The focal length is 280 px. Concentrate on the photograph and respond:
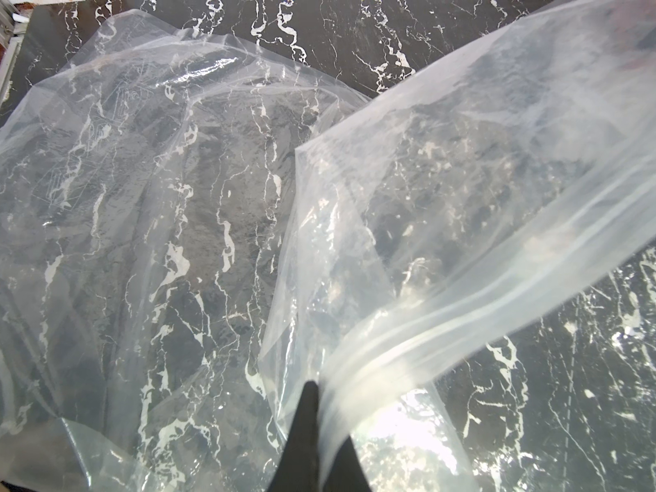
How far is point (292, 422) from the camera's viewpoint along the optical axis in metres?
0.075

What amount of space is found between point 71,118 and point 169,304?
0.889 ft

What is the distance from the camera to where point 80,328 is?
0.252 meters

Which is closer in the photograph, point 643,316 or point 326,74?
point 643,316

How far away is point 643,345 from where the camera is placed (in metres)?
0.258

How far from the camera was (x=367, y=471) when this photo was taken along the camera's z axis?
224mm

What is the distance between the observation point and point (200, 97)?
34.0 centimetres

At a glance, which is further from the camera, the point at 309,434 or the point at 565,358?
the point at 565,358

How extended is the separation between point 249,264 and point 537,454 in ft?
0.944

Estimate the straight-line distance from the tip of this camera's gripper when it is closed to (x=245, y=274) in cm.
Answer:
19.2

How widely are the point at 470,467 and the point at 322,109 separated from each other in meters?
0.362

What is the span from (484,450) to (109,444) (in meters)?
0.306

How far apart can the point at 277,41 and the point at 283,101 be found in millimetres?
103

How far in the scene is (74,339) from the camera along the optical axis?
24.9cm

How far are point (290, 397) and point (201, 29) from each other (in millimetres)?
457

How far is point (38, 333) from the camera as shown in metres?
0.250

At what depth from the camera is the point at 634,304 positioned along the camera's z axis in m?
0.269

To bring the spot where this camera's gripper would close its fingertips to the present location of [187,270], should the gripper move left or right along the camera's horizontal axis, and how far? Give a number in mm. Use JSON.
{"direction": "left", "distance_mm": 136}

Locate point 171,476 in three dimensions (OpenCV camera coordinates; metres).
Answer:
(-0.125, 0.171, 0.219)

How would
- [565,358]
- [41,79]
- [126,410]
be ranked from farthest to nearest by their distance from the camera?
1. [41,79]
2. [565,358]
3. [126,410]

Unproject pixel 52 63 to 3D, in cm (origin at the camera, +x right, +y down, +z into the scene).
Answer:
(-37.6, -23.3, 35.9)

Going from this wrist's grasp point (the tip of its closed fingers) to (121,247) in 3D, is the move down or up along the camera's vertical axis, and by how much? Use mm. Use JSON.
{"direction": "up", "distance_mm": 47}

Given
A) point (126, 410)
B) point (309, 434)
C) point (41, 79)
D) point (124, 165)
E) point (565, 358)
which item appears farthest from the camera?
point (41, 79)

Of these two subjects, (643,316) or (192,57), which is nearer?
(643,316)

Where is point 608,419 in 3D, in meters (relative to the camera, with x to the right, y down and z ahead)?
(0.233, 0.135, 0.240)

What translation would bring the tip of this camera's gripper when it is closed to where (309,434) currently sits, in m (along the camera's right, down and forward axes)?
(-0.002, -0.004, -0.026)

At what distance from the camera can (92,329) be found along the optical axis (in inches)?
9.90
